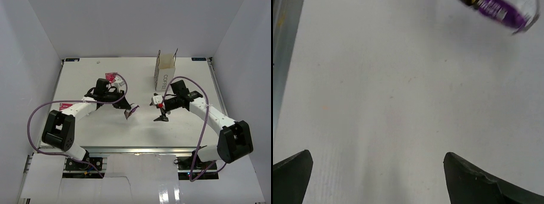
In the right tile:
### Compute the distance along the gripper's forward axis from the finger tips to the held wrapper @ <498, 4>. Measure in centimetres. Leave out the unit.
16.3

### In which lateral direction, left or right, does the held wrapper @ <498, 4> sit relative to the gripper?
right

